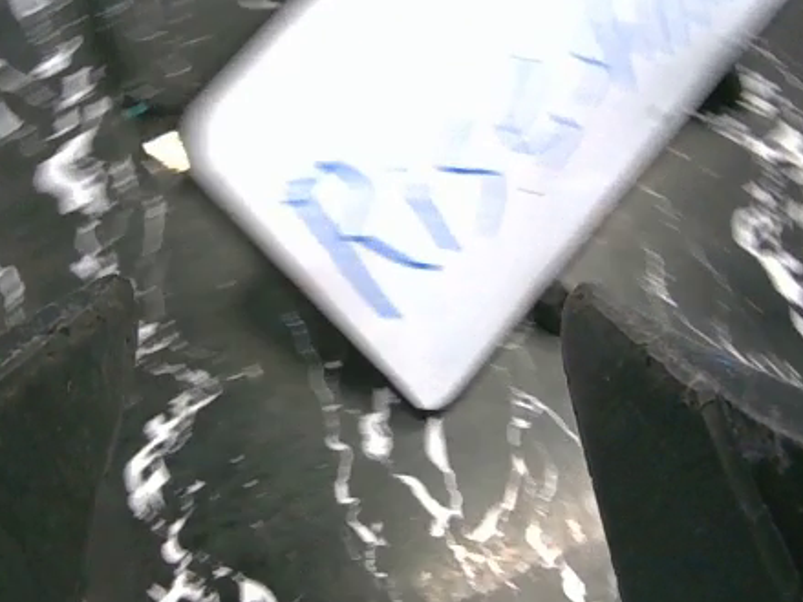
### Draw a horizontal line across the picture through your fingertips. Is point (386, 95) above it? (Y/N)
Y.

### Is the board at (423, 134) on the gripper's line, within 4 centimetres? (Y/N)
N

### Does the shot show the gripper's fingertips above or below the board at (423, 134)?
Below.

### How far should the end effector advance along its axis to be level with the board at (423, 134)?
Roughly 0.104 metres.

